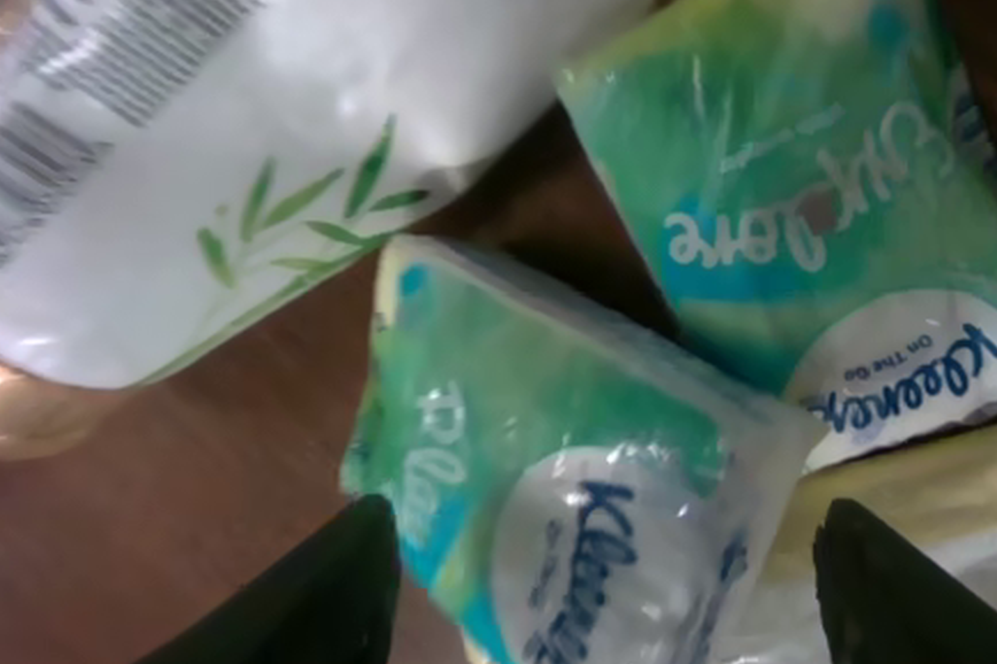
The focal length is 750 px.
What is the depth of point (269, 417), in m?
0.164
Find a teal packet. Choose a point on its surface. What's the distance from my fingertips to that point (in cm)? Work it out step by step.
Where the fingertips would meet: at (603, 537), depth ≈ 9.5 cm
Teal packet: at (777, 116), depth ≈ 9.7 cm
Ahead = object depth - fingertip depth = 9.7 - 9.5 = 0.2 cm
Right of the fingertips ≈ 2.3 cm
Down from the fingertips ≈ -5.4 cm
Total distance = sqrt(ahead^2 + right^2 + down^2) = sqrt(0.2^2 + 2.3^2 + (-5.4)^2) = 5.9 cm
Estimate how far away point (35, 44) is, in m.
0.105
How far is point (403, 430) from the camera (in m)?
0.111
